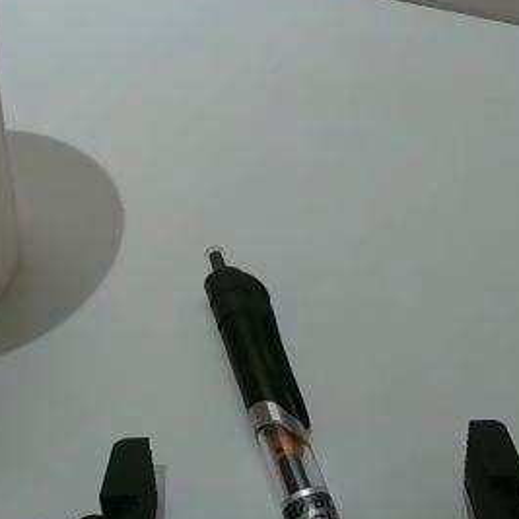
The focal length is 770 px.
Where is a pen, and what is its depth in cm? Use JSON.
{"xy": [240, 298], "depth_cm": 21.7}
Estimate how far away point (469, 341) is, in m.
0.228
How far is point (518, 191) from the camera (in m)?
0.265
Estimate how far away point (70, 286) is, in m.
0.230
